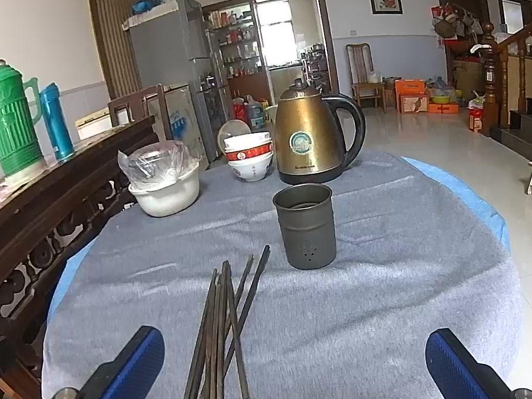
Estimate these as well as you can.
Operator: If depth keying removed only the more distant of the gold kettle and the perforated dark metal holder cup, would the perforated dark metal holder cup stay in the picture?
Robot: yes
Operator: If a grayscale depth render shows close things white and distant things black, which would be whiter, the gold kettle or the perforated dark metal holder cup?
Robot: the perforated dark metal holder cup
